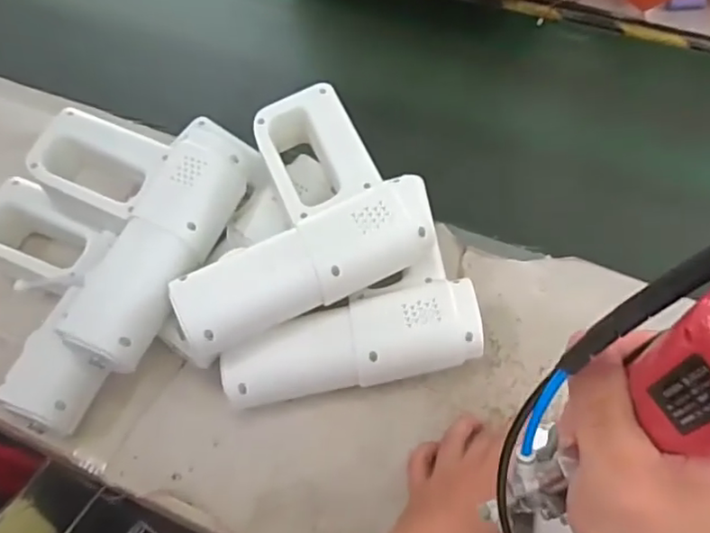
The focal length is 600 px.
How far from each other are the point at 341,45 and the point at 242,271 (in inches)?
20.18

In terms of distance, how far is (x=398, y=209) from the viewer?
47.1cm

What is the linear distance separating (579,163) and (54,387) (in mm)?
722

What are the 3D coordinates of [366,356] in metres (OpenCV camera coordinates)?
(0.009, 0.069, 0.465)

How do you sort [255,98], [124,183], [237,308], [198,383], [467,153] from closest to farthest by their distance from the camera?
1. [237,308]
2. [198,383]
3. [124,183]
4. [255,98]
5. [467,153]

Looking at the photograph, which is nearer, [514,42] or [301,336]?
[301,336]

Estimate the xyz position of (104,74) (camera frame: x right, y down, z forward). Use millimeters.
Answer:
(-314, -241, 754)

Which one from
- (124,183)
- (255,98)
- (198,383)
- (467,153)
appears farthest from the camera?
(467,153)

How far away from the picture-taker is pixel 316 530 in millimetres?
446

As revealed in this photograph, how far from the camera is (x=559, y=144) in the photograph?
0.862 meters

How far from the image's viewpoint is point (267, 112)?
526mm

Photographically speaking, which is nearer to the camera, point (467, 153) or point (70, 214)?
point (70, 214)

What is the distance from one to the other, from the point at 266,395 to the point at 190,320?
8.9 centimetres

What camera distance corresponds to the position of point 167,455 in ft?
1.579

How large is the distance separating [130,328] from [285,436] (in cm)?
15.0

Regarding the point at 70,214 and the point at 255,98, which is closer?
the point at 70,214

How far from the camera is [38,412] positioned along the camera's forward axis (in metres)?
0.478

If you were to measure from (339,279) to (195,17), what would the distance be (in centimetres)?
55.9

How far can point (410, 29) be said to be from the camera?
2.791 feet

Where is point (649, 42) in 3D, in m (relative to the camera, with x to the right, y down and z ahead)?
(0.391, -0.298, 0.798)

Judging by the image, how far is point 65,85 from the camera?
0.725 m

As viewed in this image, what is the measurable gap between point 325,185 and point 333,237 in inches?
4.22

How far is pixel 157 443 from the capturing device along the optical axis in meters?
0.487
